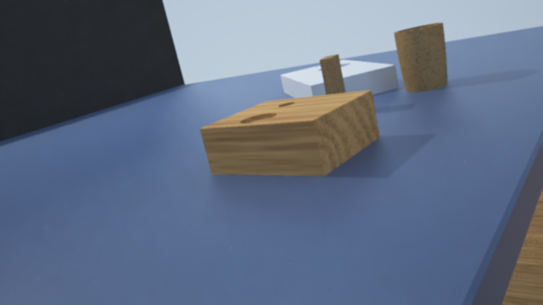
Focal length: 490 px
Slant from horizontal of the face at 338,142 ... 90 degrees
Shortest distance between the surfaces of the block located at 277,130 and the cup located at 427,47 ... 167 mm
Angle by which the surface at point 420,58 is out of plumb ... 3 degrees
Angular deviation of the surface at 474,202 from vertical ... 90 degrees
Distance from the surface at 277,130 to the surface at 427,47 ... 261 mm
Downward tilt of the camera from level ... 14 degrees
